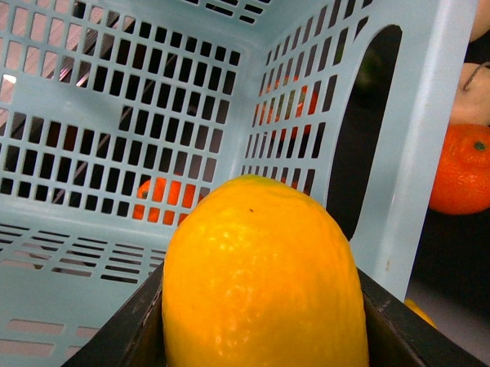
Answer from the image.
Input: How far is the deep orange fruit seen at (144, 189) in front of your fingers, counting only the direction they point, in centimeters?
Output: 18.7 centimeters
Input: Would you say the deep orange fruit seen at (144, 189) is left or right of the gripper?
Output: left
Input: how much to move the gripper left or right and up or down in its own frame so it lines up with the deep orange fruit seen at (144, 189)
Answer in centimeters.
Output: left by 8.6 centimeters, then down by 7.2 centimeters
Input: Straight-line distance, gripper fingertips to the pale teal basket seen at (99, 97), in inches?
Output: 9.6 inches
